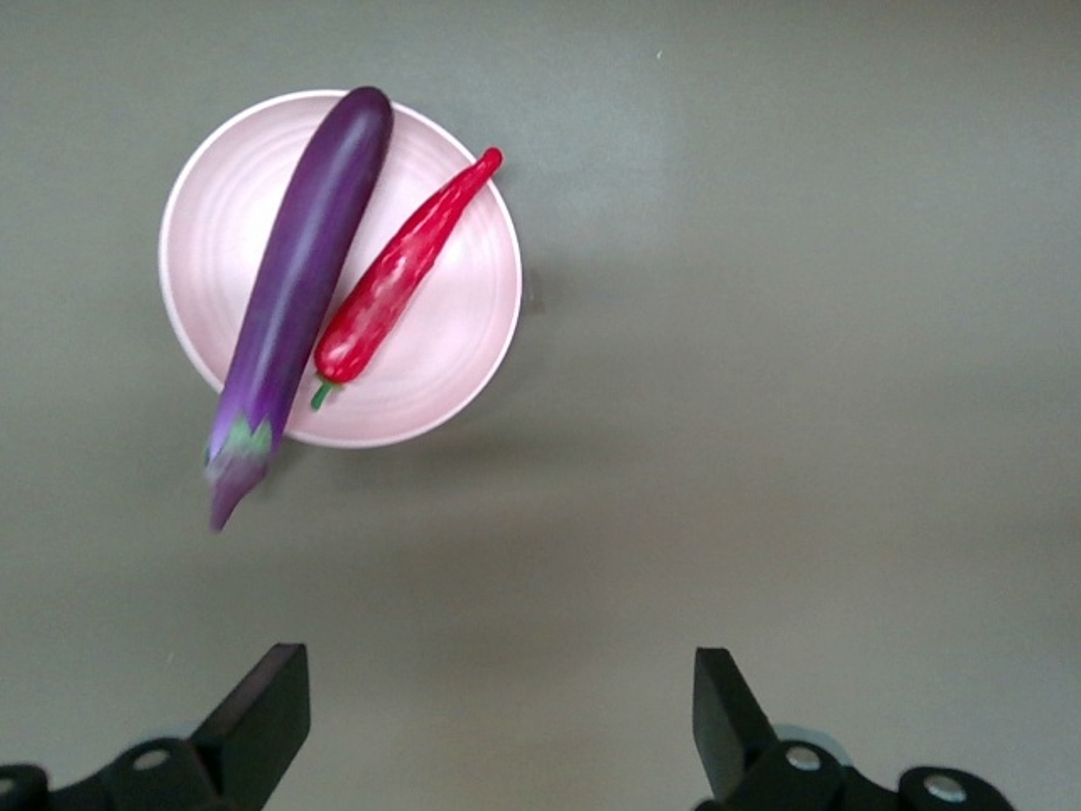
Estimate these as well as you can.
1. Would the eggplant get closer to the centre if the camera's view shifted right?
no
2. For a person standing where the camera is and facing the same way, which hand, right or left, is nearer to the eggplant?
left
